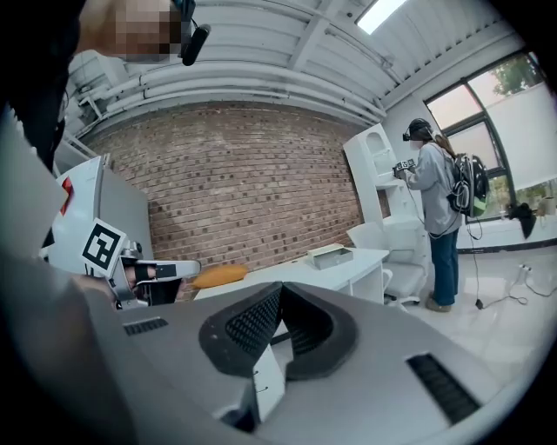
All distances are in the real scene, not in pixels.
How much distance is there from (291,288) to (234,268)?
0.890 meters

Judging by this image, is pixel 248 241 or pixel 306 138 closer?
pixel 248 241

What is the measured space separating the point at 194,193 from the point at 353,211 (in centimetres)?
172.4

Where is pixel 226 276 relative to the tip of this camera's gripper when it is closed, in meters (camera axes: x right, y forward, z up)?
(-0.360, 0.721, -0.339)

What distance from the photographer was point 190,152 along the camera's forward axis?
3.219 ft

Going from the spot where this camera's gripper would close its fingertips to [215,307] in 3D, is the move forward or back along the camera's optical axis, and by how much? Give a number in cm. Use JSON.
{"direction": "back", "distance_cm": 4.1}

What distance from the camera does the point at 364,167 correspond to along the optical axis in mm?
1327

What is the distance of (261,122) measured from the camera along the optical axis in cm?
124.9

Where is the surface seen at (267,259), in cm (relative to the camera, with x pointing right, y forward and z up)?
(-10.8, 110.5, -34.2)

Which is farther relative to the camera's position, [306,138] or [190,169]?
[306,138]

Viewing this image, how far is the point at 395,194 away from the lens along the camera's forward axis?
1.587 m

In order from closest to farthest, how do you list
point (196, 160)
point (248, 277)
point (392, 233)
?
point (248, 277) < point (196, 160) < point (392, 233)

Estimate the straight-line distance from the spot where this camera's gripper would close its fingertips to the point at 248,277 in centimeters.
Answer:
92.1

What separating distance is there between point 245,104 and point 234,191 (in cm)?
111.1

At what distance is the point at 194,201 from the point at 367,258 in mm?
1344

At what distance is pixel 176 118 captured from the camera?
0.950 m

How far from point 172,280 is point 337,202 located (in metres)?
1.551

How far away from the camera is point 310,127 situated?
4.814 feet

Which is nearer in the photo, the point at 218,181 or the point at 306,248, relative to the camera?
the point at 218,181

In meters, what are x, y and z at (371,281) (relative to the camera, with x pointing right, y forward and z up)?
(0.622, 0.748, -0.420)

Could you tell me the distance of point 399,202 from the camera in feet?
5.111

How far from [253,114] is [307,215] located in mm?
1284

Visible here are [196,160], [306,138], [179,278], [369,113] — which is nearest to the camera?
[179,278]

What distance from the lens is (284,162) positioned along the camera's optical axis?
50.00 inches

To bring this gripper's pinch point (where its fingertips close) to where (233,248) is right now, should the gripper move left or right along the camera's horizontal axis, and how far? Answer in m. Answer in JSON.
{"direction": "left", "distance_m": 0.371}

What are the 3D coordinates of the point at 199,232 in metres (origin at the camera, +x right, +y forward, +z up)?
(-0.641, 0.953, -0.101)

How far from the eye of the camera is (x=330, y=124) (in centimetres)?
161.6
